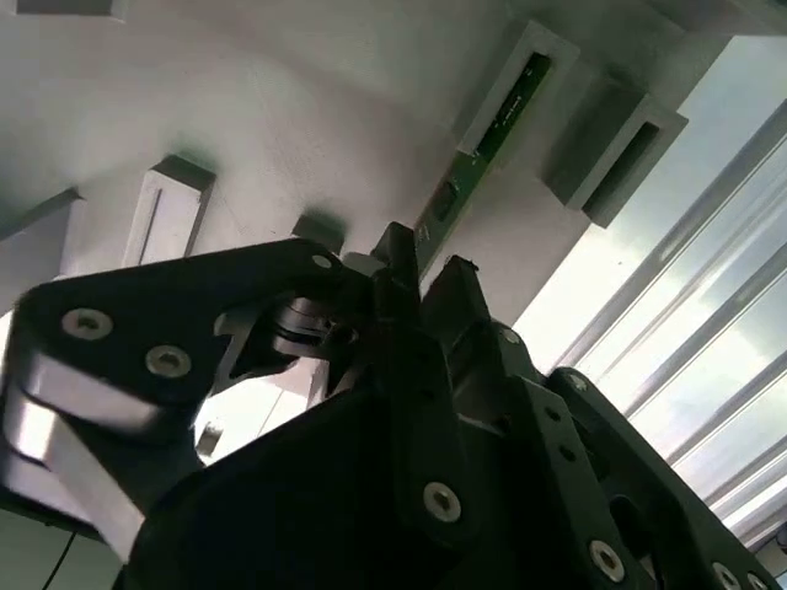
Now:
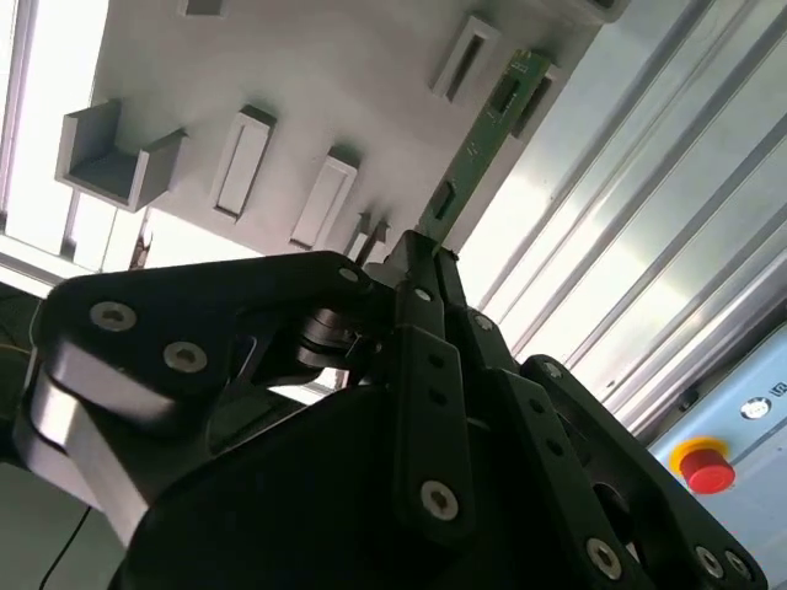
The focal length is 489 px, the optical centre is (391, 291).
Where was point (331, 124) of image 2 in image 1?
[299, 184]
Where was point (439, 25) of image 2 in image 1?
[470, 32]
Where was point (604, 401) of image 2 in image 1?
hidden
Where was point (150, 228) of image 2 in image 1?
hidden
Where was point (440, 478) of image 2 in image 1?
on the gripper
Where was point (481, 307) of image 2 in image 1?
hidden
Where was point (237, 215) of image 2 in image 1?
hidden
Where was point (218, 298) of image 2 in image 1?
on the gripper
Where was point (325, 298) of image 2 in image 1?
on the gripper
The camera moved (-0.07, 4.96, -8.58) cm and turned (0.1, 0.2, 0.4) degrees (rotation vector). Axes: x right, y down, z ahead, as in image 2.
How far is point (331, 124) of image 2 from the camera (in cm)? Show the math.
Same point in image 1: (299, 184)
Lens distortion: small
Without the rotation = (299, 184) rotated by (-0.1, -0.2, -0.4) degrees = (297, 185)
Shift in y = 185 − 124 = 61 px
Pixels from centre = 185 − 291 = -106 px
Depth = (focal length × move down − pixels from centre × move ahead) ÷ shift = (489 × 4.96 − (-106) × (-8.58)) ÷ 61 = (2425.44 − 909.48) ÷ 61 = 1515.96 ÷ 61 = 24.9 cm
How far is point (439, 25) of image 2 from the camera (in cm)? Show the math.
Same point in image 1: (470, 32)
Lens distortion: small
Without the rotation = (470, 32) rotated by (-0.1, -0.2, -0.4) degrees = (466, 33)
Shift in x = 466 − 439 = 27 px
Pixels from centre = 466 − 391 = 75 px
Depth = (focal length × move right − pixels from centre × move ahead) ÷ shift = (489 × (-0.07) − 75 × (-8.58)) ÷ 27 = (-34.23 − (-643.5)) ÷ 27 = 609.27 ÷ 27 = 22.6 cm
